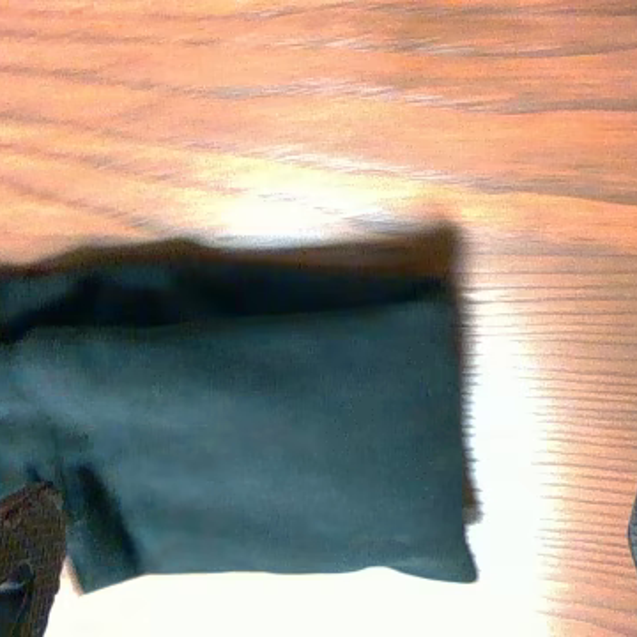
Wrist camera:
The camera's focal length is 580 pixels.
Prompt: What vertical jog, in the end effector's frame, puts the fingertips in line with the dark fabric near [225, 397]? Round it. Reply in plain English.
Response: It's 2 inches down.

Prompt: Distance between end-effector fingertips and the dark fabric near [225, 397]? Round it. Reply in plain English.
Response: roughly 5 inches

